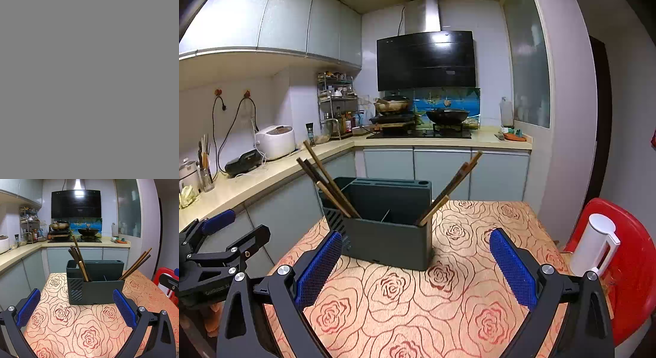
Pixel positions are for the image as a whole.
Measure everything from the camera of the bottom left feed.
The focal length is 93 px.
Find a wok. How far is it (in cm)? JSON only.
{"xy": [88, 231], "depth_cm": 120.5}
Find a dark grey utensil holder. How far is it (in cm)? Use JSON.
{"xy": [97, 290], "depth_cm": 31.3}
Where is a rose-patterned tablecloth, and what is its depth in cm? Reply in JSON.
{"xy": [76, 326], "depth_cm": 25.0}
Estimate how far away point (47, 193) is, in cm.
132.7
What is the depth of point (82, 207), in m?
1.33
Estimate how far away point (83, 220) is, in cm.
151.6
